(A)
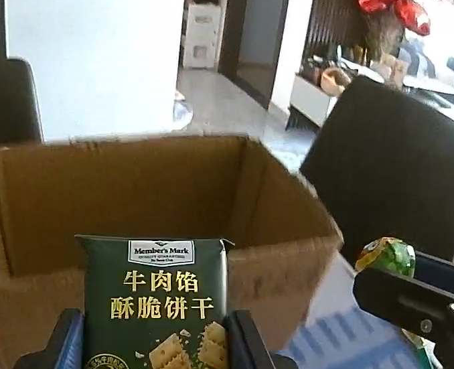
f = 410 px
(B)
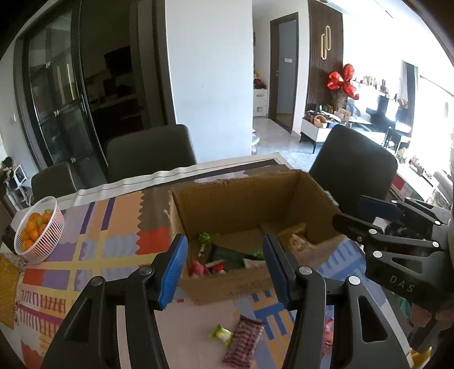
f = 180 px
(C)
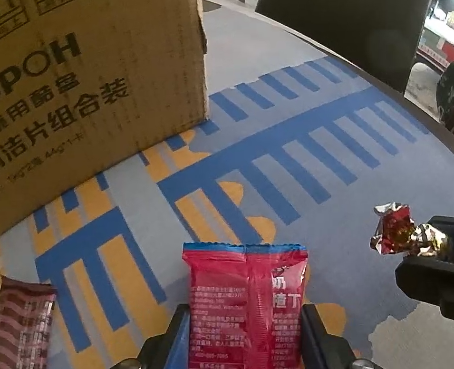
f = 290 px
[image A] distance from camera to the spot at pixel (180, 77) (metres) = 3.44
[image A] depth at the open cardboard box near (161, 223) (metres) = 0.38
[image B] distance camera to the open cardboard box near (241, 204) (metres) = 0.31
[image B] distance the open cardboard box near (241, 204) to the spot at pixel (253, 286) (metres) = 0.14
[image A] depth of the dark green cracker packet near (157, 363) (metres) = 0.11
